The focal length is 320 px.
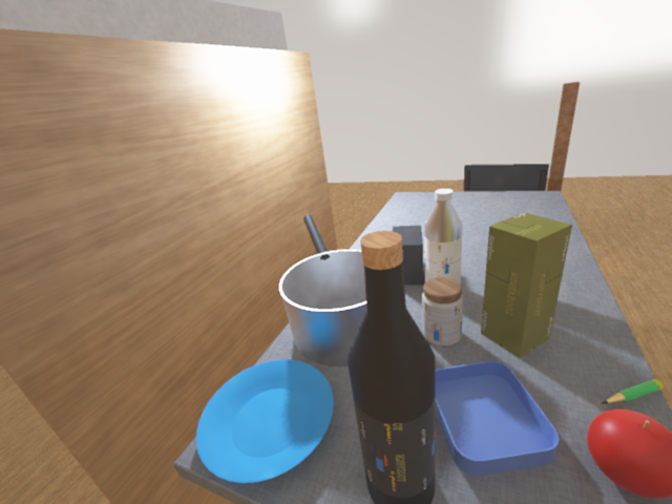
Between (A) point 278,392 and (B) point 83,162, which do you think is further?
(B) point 83,162

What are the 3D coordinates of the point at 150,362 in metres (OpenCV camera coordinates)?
(-0.412, 0.246, 0.723)

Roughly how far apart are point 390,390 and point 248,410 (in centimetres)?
30.6

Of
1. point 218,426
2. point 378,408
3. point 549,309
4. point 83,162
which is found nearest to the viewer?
point 378,408

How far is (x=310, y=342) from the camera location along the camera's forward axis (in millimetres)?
527

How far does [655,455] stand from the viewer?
0.298 m

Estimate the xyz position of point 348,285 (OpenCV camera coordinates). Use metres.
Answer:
(0.025, 0.070, 0.685)

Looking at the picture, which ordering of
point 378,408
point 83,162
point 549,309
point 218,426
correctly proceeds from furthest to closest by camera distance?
1. point 83,162
2. point 549,309
3. point 218,426
4. point 378,408

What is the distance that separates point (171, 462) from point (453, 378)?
73.2cm

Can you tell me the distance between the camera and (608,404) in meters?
0.414

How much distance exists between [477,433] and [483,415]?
2.8cm

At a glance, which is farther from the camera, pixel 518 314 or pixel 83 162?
pixel 83 162

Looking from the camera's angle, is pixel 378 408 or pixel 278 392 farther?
pixel 278 392

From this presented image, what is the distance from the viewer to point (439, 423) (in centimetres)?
41.9

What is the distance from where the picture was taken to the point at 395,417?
26.5 cm

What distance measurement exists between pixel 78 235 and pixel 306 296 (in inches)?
16.64

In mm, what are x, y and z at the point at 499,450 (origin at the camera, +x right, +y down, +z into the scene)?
(190, 232, 379)

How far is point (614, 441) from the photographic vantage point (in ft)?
1.042

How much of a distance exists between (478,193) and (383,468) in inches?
42.79

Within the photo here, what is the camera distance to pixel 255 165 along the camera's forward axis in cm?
100.0

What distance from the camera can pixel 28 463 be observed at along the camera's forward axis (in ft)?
4.908

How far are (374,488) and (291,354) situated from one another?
273 millimetres

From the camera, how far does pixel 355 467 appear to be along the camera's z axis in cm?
38.6
